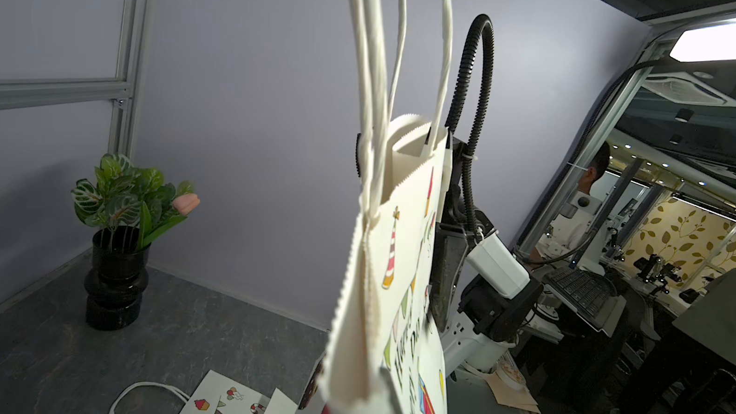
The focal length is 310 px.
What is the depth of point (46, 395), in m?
0.503
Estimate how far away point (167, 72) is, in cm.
69.5
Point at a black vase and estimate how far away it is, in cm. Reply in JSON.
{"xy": [116, 281], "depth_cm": 59.7}
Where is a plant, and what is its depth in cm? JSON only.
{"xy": [128, 198], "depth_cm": 57.4}
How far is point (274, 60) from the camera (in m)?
0.684
